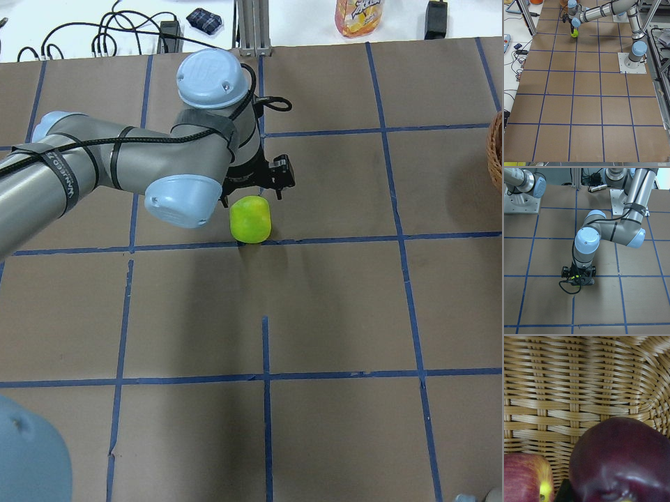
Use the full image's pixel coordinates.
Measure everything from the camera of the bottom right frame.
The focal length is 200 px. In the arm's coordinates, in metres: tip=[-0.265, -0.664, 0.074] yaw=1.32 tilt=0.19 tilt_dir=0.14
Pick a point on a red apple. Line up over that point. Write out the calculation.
Red apple: pixel (508, 487)
Spot straight below the gripper: (615, 448)
Offset right in the image ~ -0.089 m
Offset up in the image ~ 0.005 m (as if seen from straight overhead; perspective puts the point's pixel below the landing spot)
Image right, in the arm's axes = (cos(yaw), sin(yaw)) = (cos(1.32), sin(1.32)) = (0.248, 0.969)
Image up, in the arm's axes = (-sin(yaw), cos(yaw)) = (-0.969, 0.248)
Move = offset right * image right + offset up * image up = -0.089 * (0.248, 0.969) + 0.005 * (-0.969, 0.248) = (-0.027, -0.085) m
New position = tip + move = (-0.265, -0.664) + (-0.027, -0.085) = (-0.292, -0.749) m
Length of the move = sqrt((-0.027)**2 + (-0.085)**2) = 0.089 m
Already lined up (within 0.02 m)? 0.089 >= 0.02, so no
